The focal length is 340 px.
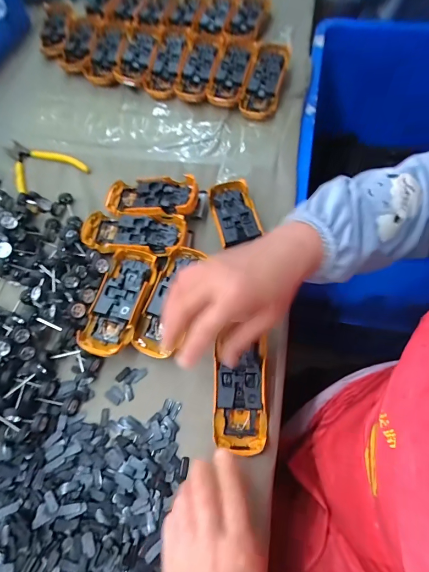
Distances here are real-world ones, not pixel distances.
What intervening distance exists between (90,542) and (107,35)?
72.7 centimetres

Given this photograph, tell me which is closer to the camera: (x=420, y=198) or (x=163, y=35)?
(x=420, y=198)

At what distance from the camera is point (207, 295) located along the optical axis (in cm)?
27.1

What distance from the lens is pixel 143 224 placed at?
1.410 ft

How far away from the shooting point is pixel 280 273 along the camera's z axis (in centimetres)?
28.2

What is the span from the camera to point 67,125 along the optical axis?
0.540 meters

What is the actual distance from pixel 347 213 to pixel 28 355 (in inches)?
14.47

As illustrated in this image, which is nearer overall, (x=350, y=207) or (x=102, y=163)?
(x=350, y=207)

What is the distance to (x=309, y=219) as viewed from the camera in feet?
1.032

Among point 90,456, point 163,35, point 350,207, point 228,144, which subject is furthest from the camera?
point 163,35

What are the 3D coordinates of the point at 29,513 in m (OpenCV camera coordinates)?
(-0.177, 0.218, 0.324)

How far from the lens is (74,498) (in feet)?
1.065

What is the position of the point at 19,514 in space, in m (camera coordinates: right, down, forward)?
(-0.185, 0.216, 0.321)

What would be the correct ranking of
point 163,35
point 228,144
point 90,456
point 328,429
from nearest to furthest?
point 90,456
point 328,429
point 228,144
point 163,35

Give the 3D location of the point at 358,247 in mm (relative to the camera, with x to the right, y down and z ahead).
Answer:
(131, -35, 307)

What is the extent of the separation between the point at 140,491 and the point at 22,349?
0.655 feet

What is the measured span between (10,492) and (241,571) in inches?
9.33

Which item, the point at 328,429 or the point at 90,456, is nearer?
the point at 90,456

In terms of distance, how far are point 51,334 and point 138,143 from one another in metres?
0.322

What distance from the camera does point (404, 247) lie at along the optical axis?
0.337 m

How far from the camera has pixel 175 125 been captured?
0.542 meters

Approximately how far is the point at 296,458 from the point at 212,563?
0.283 meters

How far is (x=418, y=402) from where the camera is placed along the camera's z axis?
0.811 ft
